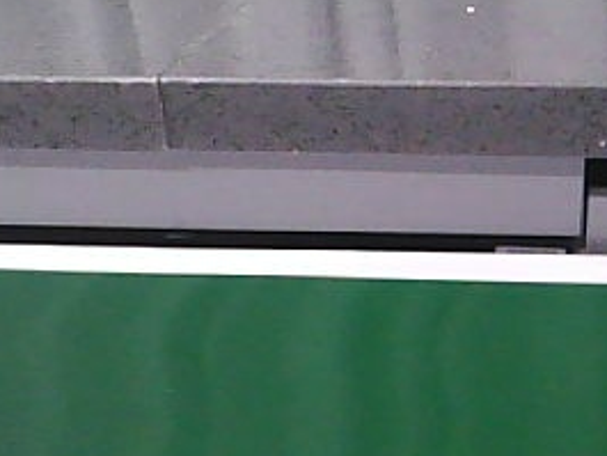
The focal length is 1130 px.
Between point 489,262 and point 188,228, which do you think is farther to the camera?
point 188,228

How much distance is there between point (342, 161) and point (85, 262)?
150mm

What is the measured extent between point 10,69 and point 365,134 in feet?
0.639

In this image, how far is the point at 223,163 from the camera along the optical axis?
0.629m

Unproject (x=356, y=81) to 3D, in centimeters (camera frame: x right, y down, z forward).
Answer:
(2.8, -7.5, 59.3)

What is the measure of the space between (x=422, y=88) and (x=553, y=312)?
8.30 inches

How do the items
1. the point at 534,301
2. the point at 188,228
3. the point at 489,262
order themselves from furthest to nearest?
the point at 188,228 > the point at 489,262 > the point at 534,301

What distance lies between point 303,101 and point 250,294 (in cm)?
19.0

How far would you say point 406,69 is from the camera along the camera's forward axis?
60.6 centimetres

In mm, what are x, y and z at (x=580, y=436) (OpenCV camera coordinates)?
(83, 62, 327)

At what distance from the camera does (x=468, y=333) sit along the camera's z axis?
392mm

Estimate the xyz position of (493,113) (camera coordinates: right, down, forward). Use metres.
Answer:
(0.098, -0.059, 0.580)

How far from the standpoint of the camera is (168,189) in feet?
2.111

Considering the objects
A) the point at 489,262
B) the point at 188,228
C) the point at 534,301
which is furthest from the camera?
the point at 188,228

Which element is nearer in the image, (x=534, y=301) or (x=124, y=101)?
(x=534, y=301)

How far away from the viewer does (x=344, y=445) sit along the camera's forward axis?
0.334 m

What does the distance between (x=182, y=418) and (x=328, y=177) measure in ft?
0.937

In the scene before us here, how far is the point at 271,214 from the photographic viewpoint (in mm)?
639

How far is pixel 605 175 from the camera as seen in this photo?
0.603 meters

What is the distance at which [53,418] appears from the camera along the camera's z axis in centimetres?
36.2

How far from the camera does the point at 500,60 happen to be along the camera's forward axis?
0.616 m

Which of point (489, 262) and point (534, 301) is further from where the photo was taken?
point (489, 262)

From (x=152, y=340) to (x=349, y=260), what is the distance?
0.234 meters
